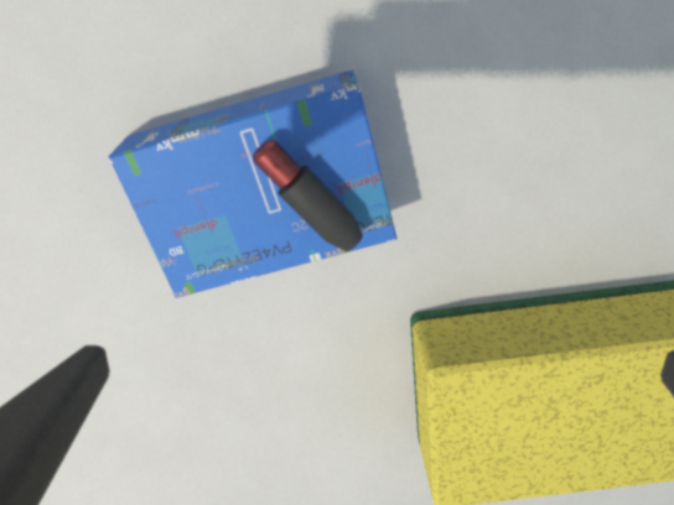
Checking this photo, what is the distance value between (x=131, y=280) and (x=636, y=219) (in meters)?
0.199

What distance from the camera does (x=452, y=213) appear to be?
0.739 ft

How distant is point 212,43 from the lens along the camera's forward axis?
0.193 meters

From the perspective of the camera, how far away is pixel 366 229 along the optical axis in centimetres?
19.9

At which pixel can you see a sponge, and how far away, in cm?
(559, 392), 21.6 cm

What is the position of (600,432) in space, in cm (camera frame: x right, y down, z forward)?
(10.2, 7.0, 22.7)

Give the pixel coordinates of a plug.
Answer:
[309,197]

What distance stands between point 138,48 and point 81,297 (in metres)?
0.101

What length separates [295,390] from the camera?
0.261m

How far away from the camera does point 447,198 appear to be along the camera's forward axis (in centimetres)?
22.2

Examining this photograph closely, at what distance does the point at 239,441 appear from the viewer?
0.273 m

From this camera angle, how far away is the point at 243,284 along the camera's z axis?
0.769 feet

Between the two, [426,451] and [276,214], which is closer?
[276,214]

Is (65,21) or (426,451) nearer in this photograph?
(65,21)

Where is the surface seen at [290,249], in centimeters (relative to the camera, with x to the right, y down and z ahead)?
(-1.6, -0.1, 20.1)

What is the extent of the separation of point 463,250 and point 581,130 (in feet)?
0.200

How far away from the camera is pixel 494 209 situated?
0.225 metres

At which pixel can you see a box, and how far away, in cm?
(233, 202), 19.2 cm

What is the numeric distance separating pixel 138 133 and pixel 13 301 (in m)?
0.091
